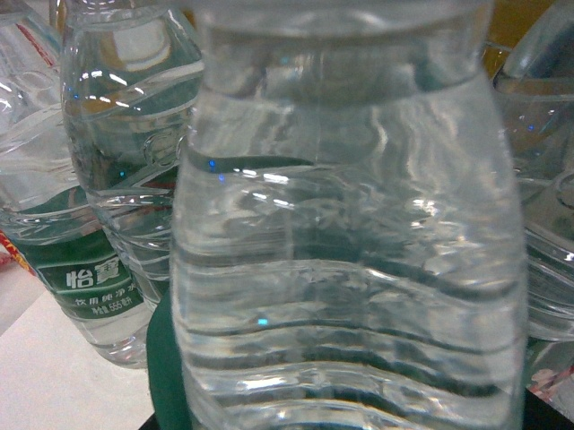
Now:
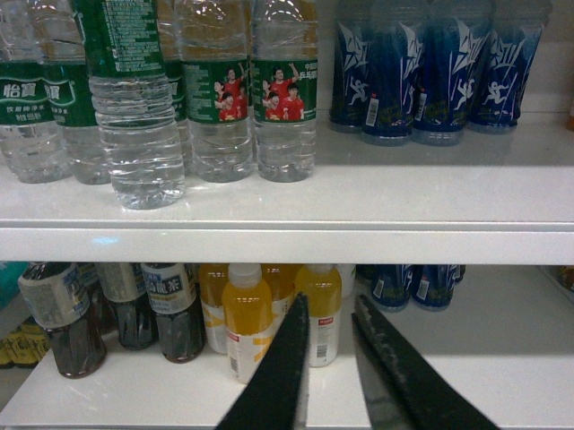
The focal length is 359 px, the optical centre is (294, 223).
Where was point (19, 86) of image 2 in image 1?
[90, 270]
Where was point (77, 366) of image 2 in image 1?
out of view
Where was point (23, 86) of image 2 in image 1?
[98, 268]
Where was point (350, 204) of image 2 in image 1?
out of view
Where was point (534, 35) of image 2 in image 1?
out of view
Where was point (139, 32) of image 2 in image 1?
out of view
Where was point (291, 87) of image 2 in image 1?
out of view
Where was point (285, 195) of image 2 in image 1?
out of view
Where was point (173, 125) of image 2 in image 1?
out of view
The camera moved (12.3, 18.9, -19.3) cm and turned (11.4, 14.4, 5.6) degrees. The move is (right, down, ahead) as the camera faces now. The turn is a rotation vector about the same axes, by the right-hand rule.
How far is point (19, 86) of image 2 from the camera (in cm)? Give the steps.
Same point in image 1: (90, 270)
Lens distortion: small
Corrected for the turn = (90, 270) rotated by (-11.4, -14.4, -5.6) degrees = (-60, 396)
Disparity in y = 396 - 86 = 310 px
Pixels from centre = 396 - 223 = 173 px
Depth = (focal length · move down - pixels from centre · move ahead) / disparity = (359 · 18.9 - 173 · (-19.3)) / 310 = (6785.1 - (-3338.9)) / 310 = 10124 / 310 = 32.7 cm
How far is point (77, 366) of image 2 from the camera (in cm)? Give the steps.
Same point in image 1: out of view, so can't triangulate
Estimated depth ≈ 49.2 cm
